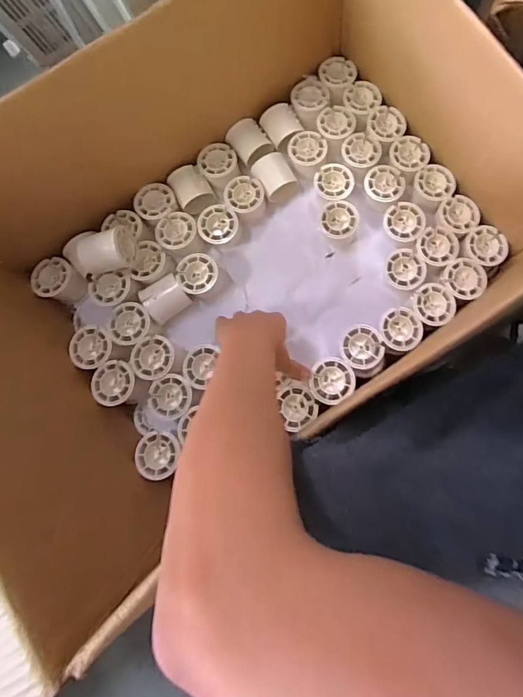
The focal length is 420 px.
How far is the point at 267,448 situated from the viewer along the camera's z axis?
286mm

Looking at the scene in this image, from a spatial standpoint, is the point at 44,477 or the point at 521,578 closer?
the point at 521,578

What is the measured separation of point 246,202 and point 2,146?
0.932 feet

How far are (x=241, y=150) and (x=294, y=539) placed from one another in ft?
1.740

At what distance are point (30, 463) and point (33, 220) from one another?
280 mm

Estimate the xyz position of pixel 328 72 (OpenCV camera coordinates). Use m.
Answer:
(0.098, -0.414, 0.552)

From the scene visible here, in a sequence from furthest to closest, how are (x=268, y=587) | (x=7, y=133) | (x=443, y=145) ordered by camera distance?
(x=443, y=145) → (x=7, y=133) → (x=268, y=587)

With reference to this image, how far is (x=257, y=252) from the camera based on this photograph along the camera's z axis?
0.608 m

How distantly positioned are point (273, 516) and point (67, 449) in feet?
1.368

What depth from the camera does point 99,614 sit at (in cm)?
38.8

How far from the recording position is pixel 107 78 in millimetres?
394

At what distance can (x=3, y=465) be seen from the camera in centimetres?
53.1

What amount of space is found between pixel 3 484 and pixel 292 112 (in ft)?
1.863

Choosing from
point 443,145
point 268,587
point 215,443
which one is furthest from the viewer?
point 443,145

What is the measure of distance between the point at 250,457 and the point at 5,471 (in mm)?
365

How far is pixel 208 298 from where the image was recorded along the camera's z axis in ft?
2.093

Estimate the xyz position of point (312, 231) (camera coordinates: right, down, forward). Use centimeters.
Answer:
(7.7, -17.8, 60.3)

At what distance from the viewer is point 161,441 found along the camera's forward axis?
58.5cm

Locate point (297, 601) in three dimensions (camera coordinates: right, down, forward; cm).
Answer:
(1.6, 9.1, 18.6)

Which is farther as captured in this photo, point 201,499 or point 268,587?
point 201,499

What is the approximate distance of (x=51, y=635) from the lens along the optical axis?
0.359 meters

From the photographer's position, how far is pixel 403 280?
536mm
